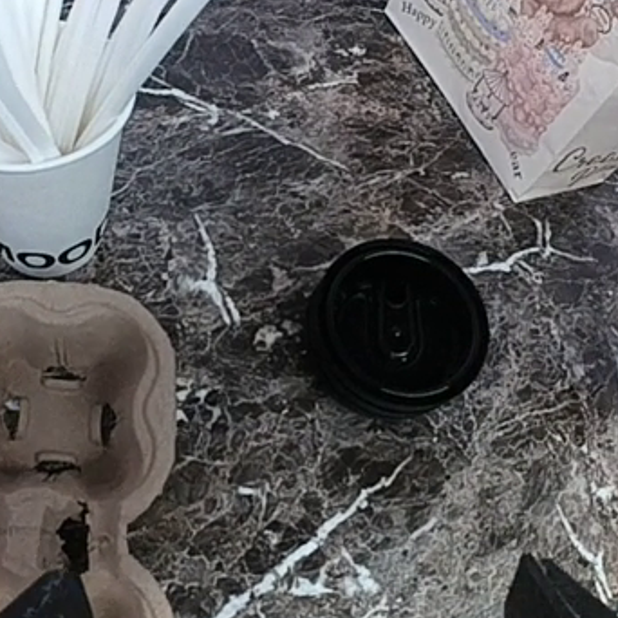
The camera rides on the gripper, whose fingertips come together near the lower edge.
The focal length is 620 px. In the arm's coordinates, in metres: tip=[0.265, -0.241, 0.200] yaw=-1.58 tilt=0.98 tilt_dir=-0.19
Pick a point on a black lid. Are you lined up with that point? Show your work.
Black lid: pixel (396, 322)
Where the gripper would land if it went straight down: (190, 605)
Offset right in the picture ≈ 0.095 m
Offset up in the picture ≈ 0.140 m
Picture right, in the arm's axes = (cos(yaw), sin(yaw)) = (cos(-1.58), sin(-1.58)) = (-0.009, -1.000)
Picture up, in the arm's axes = (-sin(yaw), cos(yaw)) = (1.000, -0.009)
Move = offset right × picture right + offset up × picture up = 0.095 × (-0.009, -1.000) + 0.140 × (1.000, -0.009) = (0.139, -0.096) m
Goal = tip + move = (0.265, -0.241) + (0.139, -0.096) = (0.404, -0.337) m
Distance to move = √(0.139² + (-0.096)²) = 0.169 m
Lined up (within 0.02 m)? 0.169 ≥ 0.02, so no
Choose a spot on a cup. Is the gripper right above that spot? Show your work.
Cup: pixel (42, 210)
Where the gripper would land if it went straight down: (190, 605)
Offset right in the picture ≈ -0.079 m
Offset up in the picture ≈ 0.149 m
Picture right, in the arm's axes = (cos(yaw), sin(yaw)) = (cos(-1.58), sin(-1.58)) = (-0.009, -1.000)
Picture up, in the arm's axes = (-sin(yaw), cos(yaw)) = (1.000, -0.009)
Move = offset right × picture right + offset up × picture up = -0.079 × (-0.009, -1.000) + 0.149 × (1.000, -0.009) = (0.150, 0.078) m
Goal = tip + move = (0.265, -0.241) + (0.150, 0.078) = (0.415, -0.163) m
Distance to move = √(0.150² + 0.078²) = 0.169 m
Lined up (within 0.02 m)? 0.169 ≥ 0.02, so no
